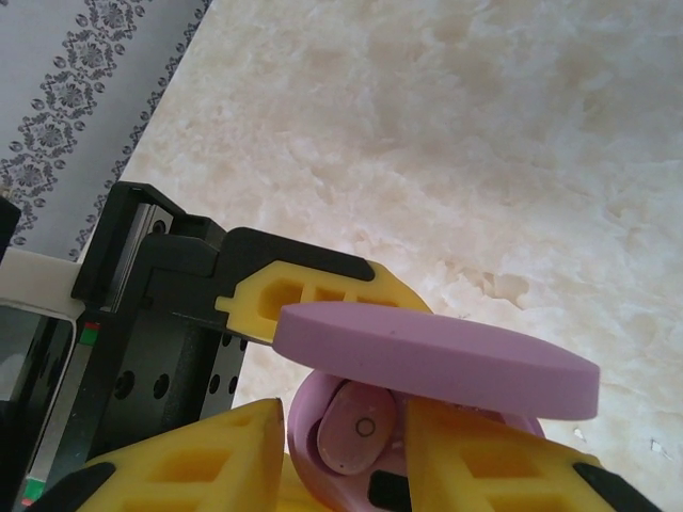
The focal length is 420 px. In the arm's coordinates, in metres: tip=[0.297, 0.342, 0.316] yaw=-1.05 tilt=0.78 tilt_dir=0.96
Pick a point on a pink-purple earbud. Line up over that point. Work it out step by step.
Pink-purple earbud: at (358, 430)
Going straight down, the gripper lands at: (346, 418)
Error right in the image ≈ 0.002 m
Error up in the image ≈ -0.002 m
Image right, in the arm's axes = (cos(yaw), sin(yaw)) = (cos(-1.05), sin(-1.05)) = (0.498, -0.867)
Image up, in the arm's axes = (-sin(yaw), cos(yaw)) = (0.867, 0.498)
Move = error right × image right + error up × image up = 0.002 × (0.498, -0.867) + (-0.002) × (0.867, 0.498) = (-0.001, -0.003) m
Goal = tip + move = (0.297, 0.342) + (-0.001, -0.003) = (0.296, 0.339) m
Distance to move = √((-0.001)² + (-0.003)²) = 0.003 m
Lined up already (within 0.02 m)? 0.003 < 0.02, so yes
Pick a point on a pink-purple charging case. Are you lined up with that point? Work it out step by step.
Pink-purple charging case: at (303, 422)
Going straight down, the gripper lands at: (346, 418)
Error right in the image ≈ -0.012 m
Error up in the image ≈ -0.002 m
Image right, in the arm's axes = (cos(yaw), sin(yaw)) = (cos(-1.05), sin(-1.05)) = (0.498, -0.867)
Image up, in the arm's axes = (-sin(yaw), cos(yaw)) = (0.867, 0.498)
Move = error right × image right + error up × image up = -0.012 × (0.498, -0.867) + (-0.002) × (0.867, 0.498) = (-0.008, 0.009) m
Goal = tip + move = (0.297, 0.342) + (-0.008, 0.009) = (0.289, 0.351) m
Distance to move = √((-0.008)² + 0.009²) = 0.012 m
Lined up (within 0.02 m)? 0.012 < 0.02, so yes
